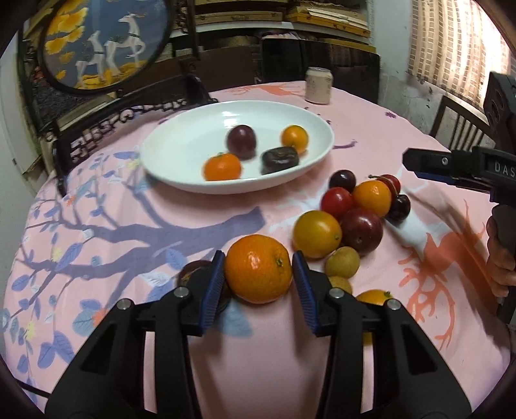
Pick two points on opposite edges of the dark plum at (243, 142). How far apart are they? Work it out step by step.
True size ≈ 3.6 cm
Opposite edges: (225, 144), (256, 141)
Size in pixels = √((256 − 225)² + (144 − 141)²) = 31 px
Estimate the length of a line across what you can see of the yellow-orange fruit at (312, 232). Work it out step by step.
True size ≈ 3.6 cm
Opposite edges: (295, 222), (337, 248)
Size in pixels = √((337 − 295)² + (248 − 222)²) = 49 px
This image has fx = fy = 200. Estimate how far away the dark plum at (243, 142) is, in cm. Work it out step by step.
Distance from the camera = focal length × true size ÷ size in pixels = 200 × 3.6 ÷ 31 = 23.2 cm
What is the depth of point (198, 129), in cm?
30.3
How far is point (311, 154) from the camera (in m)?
0.231
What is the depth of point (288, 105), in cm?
31.1
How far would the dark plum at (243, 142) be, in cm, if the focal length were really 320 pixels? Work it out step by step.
Distance from the camera = focal length × true size ÷ size in pixels = 320 × 3.6 ÷ 31 = 37.2 cm
